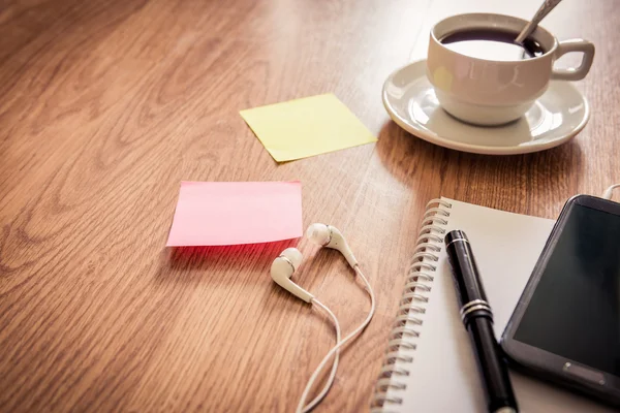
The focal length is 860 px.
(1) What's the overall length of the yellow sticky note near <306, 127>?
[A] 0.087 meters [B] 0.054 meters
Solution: A
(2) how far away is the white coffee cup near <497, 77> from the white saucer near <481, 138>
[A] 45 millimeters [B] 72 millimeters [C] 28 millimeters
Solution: A
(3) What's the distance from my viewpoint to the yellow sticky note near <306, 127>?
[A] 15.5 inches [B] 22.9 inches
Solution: B
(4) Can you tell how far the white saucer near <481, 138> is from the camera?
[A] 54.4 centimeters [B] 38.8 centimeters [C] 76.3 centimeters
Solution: A
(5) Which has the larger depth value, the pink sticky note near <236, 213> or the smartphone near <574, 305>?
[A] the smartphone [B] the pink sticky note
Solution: B
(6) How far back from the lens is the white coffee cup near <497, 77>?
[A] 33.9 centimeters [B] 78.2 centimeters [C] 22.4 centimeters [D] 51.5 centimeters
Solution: D
